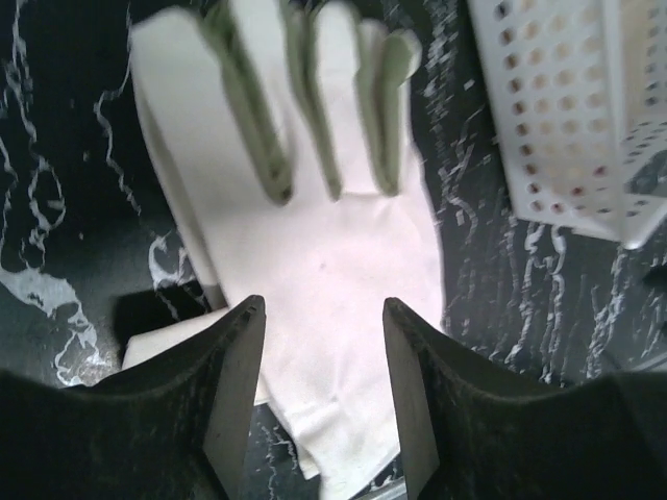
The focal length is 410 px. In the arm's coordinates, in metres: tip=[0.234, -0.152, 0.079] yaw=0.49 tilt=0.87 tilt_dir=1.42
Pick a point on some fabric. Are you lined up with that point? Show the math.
Fabric: at (341, 240)
Where the gripper would land if lowered vertically: (259, 274)
Gap right in the picture ≈ 0.046 m
Gap up in the picture ≈ 0.012 m
Picture right, in the arm's axes = (cos(yaw), sin(yaw)) = (cos(0.49), sin(0.49)) = (0.882, 0.471)
Picture up, in the arm's axes = (-sin(yaw), cos(yaw)) = (-0.471, 0.882)
Move = gap right · picture right + gap up · picture up = 0.046 · (0.882, 0.471) + 0.012 · (-0.471, 0.882) = (0.035, 0.032) m
New position = tip + move = (0.234, -0.152) + (0.035, 0.032) = (0.269, -0.120) m
Distance to move = √(0.035² + 0.032²) = 0.047 m
Lined up (within 0.02 m)? 0.047 ≥ 0.02, so no
